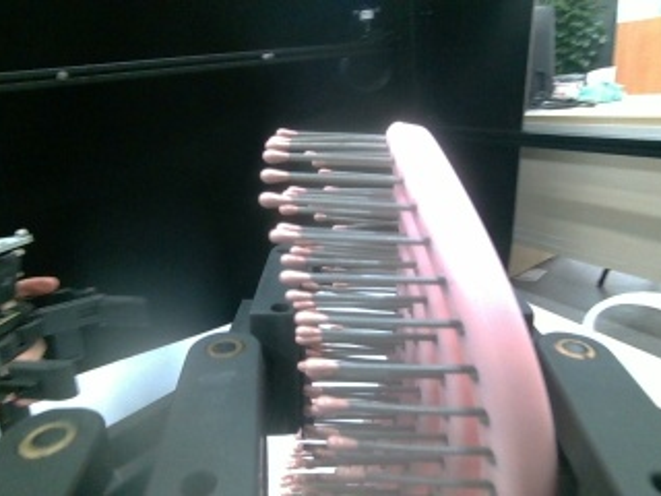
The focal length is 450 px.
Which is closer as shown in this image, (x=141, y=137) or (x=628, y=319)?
(x=141, y=137)

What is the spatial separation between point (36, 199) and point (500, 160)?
123.7 cm

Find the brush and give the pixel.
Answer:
[422, 321]

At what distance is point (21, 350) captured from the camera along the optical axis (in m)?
0.32

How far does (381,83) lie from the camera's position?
1.56 m

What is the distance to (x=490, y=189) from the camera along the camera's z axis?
4.442ft

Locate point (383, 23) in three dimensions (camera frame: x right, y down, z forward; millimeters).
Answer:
(174, -738, 1468)

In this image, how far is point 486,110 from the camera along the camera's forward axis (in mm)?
1315

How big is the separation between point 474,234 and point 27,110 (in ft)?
4.09

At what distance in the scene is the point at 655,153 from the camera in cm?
94.0

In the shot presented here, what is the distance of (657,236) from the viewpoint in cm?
133.2

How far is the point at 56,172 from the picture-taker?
3.584 feet

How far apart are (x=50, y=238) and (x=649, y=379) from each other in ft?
4.02

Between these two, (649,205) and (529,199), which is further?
(529,199)

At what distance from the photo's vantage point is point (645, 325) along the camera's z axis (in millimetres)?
1463

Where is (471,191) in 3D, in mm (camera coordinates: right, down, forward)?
(445, -179, 1407)

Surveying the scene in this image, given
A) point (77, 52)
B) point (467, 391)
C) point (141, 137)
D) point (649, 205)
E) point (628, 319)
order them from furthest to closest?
point (628, 319) → point (649, 205) → point (141, 137) → point (77, 52) → point (467, 391)

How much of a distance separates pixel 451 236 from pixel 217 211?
1.34m
